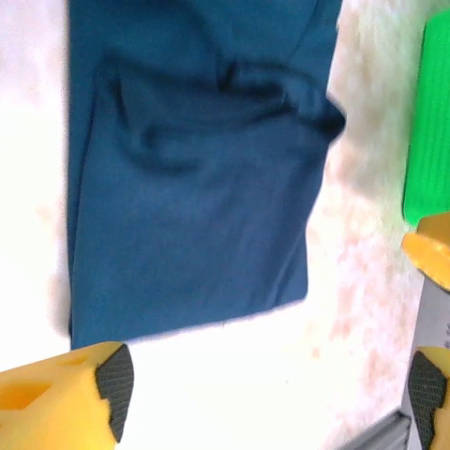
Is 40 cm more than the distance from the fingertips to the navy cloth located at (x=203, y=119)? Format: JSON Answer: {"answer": true}
